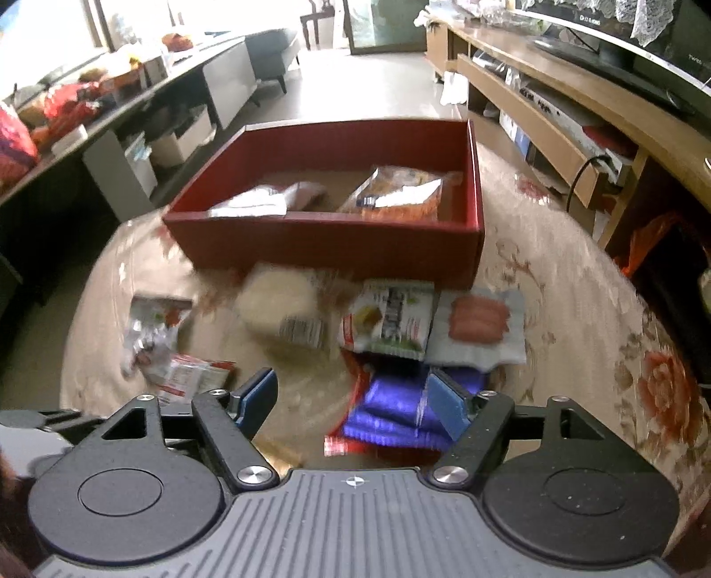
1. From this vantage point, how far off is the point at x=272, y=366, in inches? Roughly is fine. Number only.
10
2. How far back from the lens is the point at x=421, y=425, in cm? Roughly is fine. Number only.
17
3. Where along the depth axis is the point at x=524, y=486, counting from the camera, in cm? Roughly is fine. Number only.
5
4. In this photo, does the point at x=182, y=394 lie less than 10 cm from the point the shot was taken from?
nope
